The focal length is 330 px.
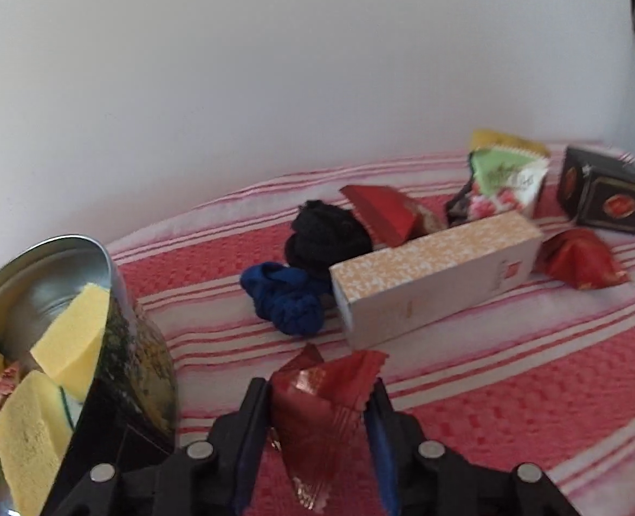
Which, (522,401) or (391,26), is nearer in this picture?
(522,401)

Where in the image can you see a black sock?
[326,231]

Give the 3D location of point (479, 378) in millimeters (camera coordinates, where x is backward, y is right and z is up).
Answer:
(-123, 70, -50)

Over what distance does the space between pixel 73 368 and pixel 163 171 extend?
189 mm

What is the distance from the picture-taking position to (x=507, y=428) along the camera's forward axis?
0.103 m

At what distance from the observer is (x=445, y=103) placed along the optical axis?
0.278 m

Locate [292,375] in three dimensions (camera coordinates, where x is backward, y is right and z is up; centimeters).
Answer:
(-10.6, -0.9, -3.9)

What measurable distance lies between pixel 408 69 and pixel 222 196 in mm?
199

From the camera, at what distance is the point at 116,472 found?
0.189ft

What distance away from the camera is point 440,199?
0.748 ft

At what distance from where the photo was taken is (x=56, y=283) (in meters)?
0.187

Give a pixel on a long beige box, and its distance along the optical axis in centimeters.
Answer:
(434, 281), 13.4 centimeters

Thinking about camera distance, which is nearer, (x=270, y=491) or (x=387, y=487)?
(x=387, y=487)

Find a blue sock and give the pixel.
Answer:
[287,297]

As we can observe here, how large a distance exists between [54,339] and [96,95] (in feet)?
0.618

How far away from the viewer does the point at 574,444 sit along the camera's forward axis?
89mm

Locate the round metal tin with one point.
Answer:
(146, 367)

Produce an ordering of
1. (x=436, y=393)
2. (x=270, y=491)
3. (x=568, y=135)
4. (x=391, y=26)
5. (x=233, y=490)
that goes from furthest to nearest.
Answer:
1. (x=568, y=135)
2. (x=391, y=26)
3. (x=436, y=393)
4. (x=270, y=491)
5. (x=233, y=490)

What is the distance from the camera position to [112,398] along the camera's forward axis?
0.304 feet

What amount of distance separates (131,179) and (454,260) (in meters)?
0.258

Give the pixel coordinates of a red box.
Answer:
(386, 213)

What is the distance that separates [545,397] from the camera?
0.108 m

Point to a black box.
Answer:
(606, 197)
